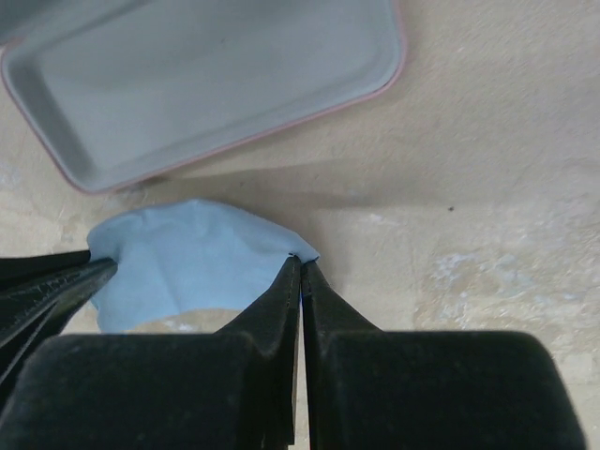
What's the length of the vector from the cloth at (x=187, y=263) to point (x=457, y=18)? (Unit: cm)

16.5 centimeters

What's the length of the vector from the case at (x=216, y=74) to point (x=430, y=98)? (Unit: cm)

8.9 centimeters

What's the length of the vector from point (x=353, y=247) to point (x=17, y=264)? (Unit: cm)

13.8 centimeters

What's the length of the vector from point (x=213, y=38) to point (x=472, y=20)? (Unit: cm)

10.0 centimeters

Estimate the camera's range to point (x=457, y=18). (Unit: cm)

13.3 centimeters

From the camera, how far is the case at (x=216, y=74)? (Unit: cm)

15.5 centimeters

